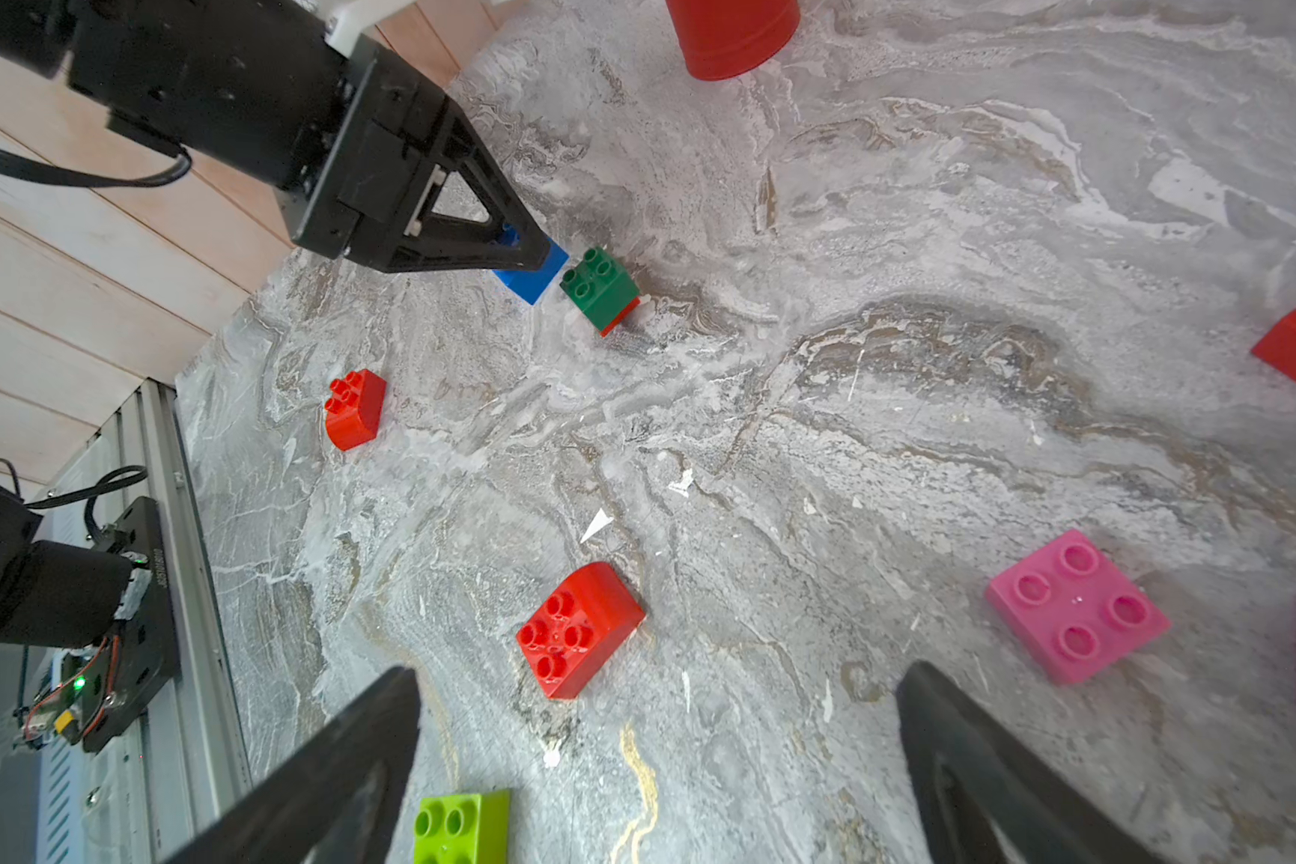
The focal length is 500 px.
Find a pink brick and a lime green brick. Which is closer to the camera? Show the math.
Pink brick: at (1077, 604), depth ~ 15.4 cm
Lime green brick: at (462, 825), depth ~ 19.7 cm
Depths: 15.4 < 19.7
Closer: pink brick
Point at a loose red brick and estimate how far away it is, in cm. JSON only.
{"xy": [579, 632], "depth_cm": 21.2}
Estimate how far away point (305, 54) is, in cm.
16.0
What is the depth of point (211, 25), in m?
0.145
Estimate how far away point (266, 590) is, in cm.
34.3
